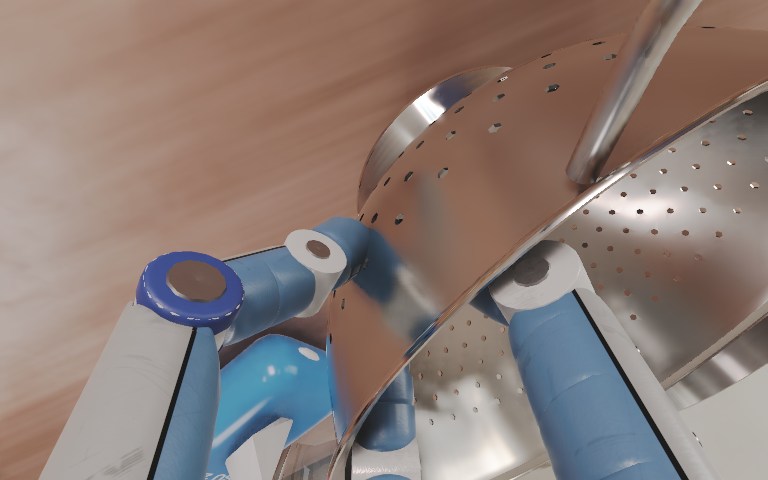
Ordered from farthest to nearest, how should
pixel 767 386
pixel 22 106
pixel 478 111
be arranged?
pixel 767 386
pixel 22 106
pixel 478 111

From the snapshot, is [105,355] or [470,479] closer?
[105,355]

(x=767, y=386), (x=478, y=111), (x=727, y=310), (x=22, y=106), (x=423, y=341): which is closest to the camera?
(x=423, y=341)

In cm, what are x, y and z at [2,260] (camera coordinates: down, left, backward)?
(1.2, 21.4, -24.4)

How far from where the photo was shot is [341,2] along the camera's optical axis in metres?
0.219

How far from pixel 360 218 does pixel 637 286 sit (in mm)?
200

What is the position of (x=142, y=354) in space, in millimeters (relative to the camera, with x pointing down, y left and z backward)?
(17, 35, -63)

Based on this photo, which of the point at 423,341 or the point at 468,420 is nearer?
the point at 423,341

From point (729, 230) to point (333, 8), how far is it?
9.08 inches

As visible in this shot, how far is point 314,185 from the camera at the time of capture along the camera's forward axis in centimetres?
28.6

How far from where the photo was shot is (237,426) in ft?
1.096

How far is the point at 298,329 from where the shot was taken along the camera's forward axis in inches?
14.92

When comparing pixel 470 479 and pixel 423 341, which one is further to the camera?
pixel 470 479

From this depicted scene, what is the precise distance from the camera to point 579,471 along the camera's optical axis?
0.054 meters

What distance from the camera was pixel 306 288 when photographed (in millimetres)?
99

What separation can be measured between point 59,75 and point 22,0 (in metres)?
0.031

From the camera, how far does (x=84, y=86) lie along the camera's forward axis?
0.666 feet

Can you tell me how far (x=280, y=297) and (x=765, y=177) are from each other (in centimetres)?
22.3

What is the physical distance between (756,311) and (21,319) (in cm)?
42.2

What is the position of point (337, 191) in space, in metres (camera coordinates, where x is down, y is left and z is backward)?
(-0.033, 0.032, -0.296)

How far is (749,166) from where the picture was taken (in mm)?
198

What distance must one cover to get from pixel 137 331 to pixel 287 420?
0.310 meters

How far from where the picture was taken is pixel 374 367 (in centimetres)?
10.5
